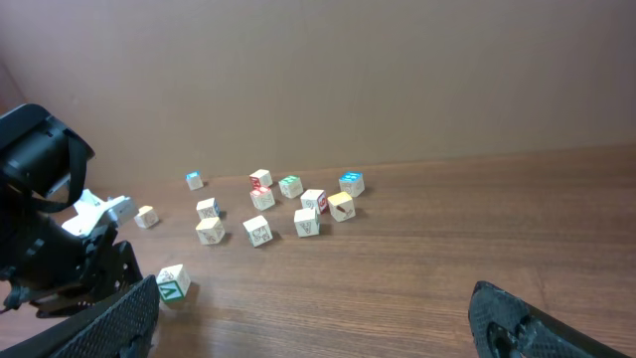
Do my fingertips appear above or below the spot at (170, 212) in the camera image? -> below
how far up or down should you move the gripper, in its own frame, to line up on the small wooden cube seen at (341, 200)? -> down 15.4 cm
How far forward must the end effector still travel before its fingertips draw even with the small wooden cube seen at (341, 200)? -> 34.3 cm
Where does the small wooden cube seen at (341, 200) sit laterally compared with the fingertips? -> right 3.6 cm
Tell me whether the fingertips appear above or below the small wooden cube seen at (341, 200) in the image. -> below
